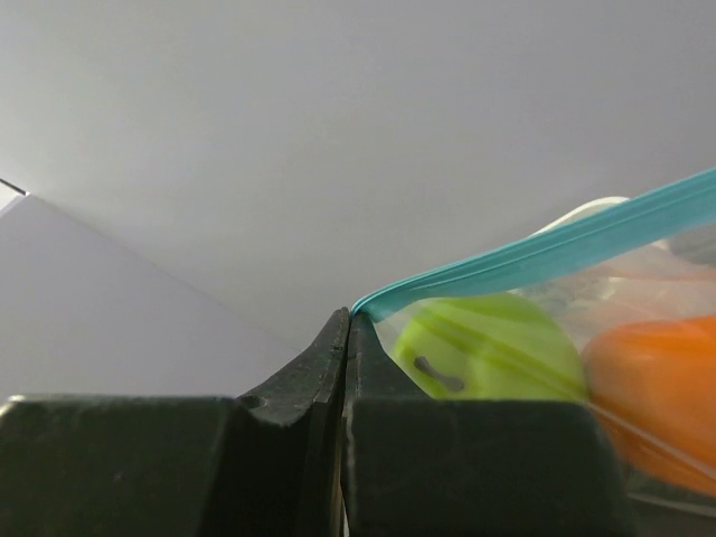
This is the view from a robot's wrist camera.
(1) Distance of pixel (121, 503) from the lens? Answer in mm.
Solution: Approx. 29 millimeters.
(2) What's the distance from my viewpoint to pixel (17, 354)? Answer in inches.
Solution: Approx. 31.0 inches.
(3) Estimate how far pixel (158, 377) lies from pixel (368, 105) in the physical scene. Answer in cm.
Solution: Approx. 69.8 centimeters.
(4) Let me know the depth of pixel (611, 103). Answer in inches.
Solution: Approx. 20.8 inches.
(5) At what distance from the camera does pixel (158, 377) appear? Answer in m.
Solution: Approx. 0.911 meters.
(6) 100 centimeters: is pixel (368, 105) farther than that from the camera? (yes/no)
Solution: No.
